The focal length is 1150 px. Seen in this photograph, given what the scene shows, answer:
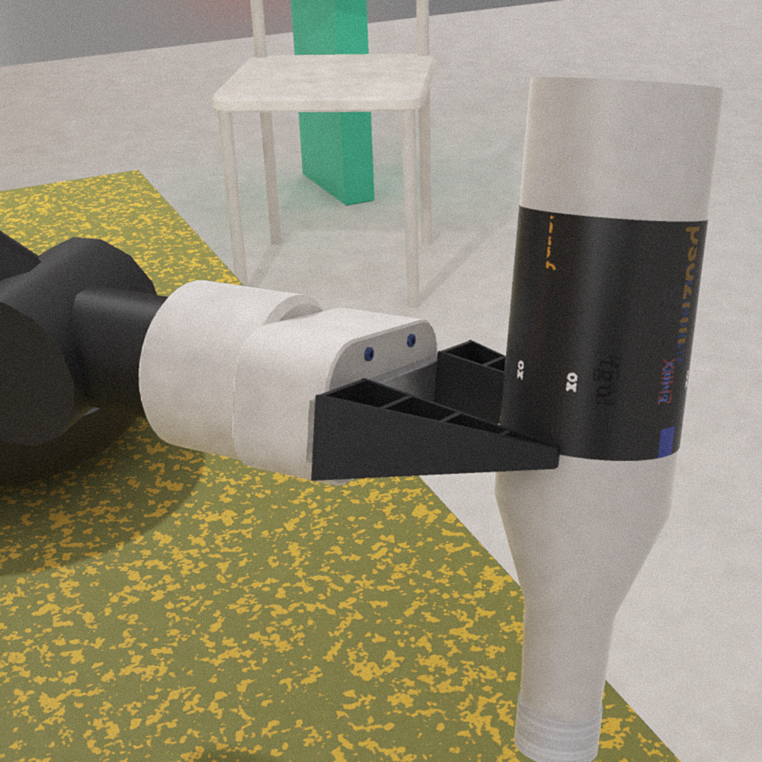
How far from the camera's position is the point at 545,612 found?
38.9 centimetres

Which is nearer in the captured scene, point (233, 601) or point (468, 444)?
point (468, 444)

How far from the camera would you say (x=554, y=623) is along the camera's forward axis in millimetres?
389

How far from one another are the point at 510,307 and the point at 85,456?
0.374 metres

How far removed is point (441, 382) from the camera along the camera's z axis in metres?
0.444

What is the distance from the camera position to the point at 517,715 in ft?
1.347

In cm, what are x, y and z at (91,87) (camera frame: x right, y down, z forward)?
(-114.0, -115.5, 452.1)

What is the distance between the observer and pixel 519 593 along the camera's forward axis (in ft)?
1.931

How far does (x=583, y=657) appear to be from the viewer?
390 mm

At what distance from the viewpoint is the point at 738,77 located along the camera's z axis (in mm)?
4285

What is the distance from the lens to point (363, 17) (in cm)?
292.9

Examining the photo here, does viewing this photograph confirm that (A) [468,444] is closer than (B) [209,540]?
Yes

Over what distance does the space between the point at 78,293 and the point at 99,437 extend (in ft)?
0.707

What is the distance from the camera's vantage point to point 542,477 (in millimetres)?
367

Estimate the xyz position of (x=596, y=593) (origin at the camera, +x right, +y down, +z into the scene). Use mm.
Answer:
(71, 70, 380)

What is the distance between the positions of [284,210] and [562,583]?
2.803 meters

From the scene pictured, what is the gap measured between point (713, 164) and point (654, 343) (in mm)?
59

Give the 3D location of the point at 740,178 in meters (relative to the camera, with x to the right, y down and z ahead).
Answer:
(1.006, -0.566, 3.219)

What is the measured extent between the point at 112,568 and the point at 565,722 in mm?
306

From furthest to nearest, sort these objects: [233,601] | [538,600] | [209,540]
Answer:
[209,540] > [233,601] > [538,600]

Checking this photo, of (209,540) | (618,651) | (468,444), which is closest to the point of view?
(468,444)

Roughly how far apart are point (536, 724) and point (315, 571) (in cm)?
23.0
